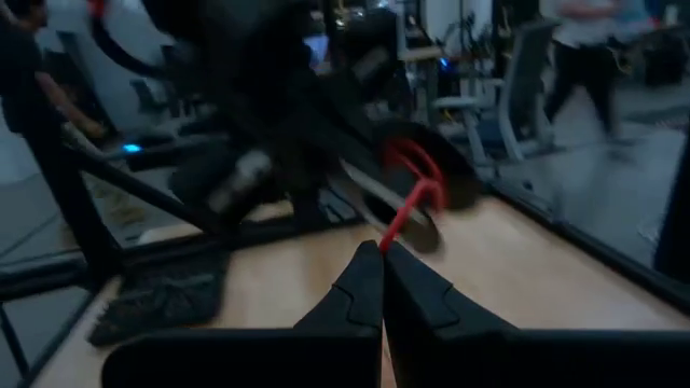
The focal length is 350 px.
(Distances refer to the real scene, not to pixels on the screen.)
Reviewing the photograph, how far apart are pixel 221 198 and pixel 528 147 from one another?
7.000ft

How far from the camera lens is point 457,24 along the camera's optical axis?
15.385 ft

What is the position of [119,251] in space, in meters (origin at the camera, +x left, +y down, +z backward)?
(0.411, 0.100, -0.623)

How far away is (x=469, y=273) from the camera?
1.614 ft

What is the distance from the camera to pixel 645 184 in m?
2.42

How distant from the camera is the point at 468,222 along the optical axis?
62.2 cm

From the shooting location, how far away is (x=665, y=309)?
1.267 feet

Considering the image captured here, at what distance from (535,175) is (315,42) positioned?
3.01m

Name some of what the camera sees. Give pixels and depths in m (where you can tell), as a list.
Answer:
- spool (415, 177): 0.188 m
- red wire (385, 239)

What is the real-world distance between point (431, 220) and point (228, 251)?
526mm

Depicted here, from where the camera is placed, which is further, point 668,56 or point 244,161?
point 668,56

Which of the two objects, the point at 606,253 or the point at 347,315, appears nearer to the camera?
the point at 347,315

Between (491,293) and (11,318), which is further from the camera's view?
(11,318)

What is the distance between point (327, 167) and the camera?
8.69 inches

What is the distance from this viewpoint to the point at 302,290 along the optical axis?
0.51 meters

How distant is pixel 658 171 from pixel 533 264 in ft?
9.56

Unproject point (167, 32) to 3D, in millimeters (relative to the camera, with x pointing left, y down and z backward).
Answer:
(114, -103, -218)

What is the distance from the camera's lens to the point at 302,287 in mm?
512
